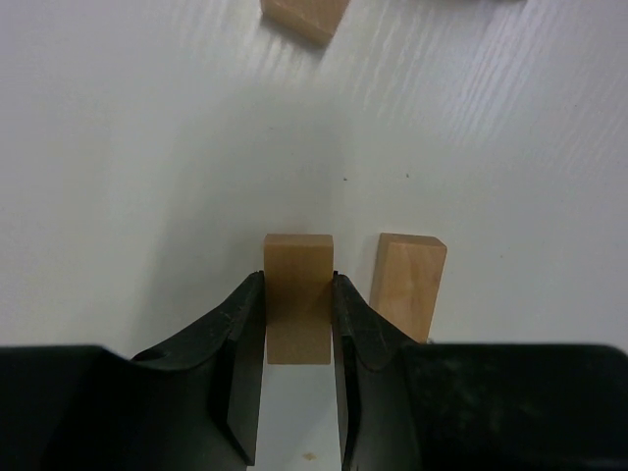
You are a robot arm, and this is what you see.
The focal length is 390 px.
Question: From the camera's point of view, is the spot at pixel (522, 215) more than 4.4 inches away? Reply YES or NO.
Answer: YES

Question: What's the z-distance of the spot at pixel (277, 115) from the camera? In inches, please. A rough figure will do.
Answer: Around 6 inches

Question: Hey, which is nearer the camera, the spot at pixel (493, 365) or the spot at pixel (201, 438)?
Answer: The spot at pixel (493, 365)

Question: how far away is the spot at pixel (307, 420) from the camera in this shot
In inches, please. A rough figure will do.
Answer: Around 8 inches

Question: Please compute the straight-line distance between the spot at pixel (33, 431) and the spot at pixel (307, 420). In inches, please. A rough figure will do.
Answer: Around 7 inches

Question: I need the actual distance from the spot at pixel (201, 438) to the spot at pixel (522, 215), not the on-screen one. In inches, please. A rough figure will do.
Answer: Around 6 inches

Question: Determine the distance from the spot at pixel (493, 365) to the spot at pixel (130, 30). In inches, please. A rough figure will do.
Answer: Around 6 inches

